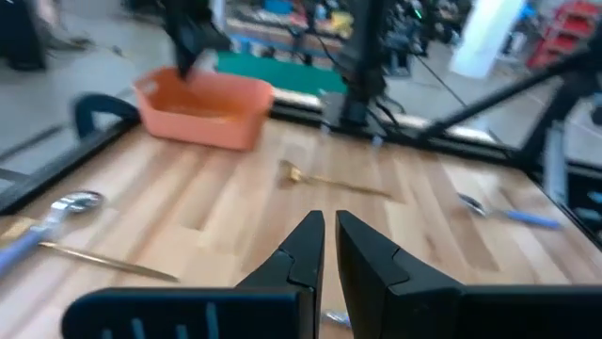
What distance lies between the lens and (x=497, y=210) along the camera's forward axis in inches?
18.93

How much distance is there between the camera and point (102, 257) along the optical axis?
0.954 feet

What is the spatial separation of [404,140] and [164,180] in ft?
1.486

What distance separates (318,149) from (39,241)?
396 millimetres

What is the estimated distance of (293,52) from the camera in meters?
1.602

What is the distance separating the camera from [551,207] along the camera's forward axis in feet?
1.703

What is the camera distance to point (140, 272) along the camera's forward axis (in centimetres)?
28.5

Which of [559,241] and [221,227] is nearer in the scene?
[221,227]

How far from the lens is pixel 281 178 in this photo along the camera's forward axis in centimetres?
45.5

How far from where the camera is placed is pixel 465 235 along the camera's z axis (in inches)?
16.32

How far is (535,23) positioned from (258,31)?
5.179 meters

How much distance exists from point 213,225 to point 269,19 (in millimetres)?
1713

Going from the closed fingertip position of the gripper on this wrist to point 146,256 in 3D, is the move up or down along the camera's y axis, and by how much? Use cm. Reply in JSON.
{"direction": "down", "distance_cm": 6.5}

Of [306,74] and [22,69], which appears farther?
[22,69]

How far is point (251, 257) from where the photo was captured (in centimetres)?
32.2

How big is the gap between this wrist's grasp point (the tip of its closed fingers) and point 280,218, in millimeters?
277

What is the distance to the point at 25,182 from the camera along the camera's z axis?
334 millimetres

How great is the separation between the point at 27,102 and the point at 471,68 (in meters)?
5.587

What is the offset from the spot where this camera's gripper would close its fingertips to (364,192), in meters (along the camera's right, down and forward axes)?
(0.083, 0.012, 0.351)

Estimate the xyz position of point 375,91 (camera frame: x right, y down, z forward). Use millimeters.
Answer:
(136, -150, 570)

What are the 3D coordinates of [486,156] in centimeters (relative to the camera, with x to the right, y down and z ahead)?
(37.7, -3.1, 62.0)

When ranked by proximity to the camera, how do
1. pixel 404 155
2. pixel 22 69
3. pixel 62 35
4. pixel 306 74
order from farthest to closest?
pixel 62 35 > pixel 22 69 > pixel 306 74 > pixel 404 155

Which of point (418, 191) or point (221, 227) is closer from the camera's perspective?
point (221, 227)

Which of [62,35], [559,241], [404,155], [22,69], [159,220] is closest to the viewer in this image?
[159,220]

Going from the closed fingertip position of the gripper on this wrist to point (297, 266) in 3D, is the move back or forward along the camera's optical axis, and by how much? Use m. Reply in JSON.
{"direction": "back", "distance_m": 0.044}

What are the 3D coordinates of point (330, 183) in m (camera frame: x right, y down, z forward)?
(0.042, 0.017, 0.465)

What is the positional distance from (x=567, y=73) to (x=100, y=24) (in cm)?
529.4
